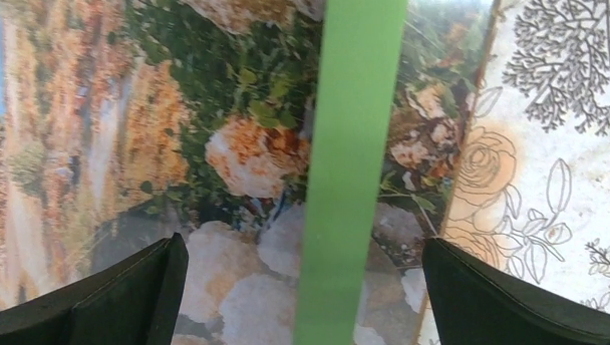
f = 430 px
Q: I'm wondering how far the green strip at pixel (x=350, y=144) is from point (x=231, y=300). Answer in millimeters. Roughly is fine.
A: 86 mm
Q: How far into the scene is the green strip at pixel (x=350, y=144), counting from the camera (millimeters)? Roughly is fine.
A: 127 mm
Q: Point (x=472, y=273) to point (x=288, y=200), how far (millimeters)? Roughly is fine.
A: 71 mm
Q: Any idea how far point (x=511, y=21) is from point (x=224, y=38) (millimeters)? Roughly is fine.
A: 91 mm
Q: Point (x=288, y=200) — depth (millimeters)? Roughly is fine.
A: 156 mm
Q: Distance between point (x=331, y=189) and point (x=506, y=300) please
Answer in millimeters. Roughly is fine.
A: 61 mm
Q: Say the depth of point (x=472, y=273). Answer in millimeters. Roughly is fine.
A: 105 mm
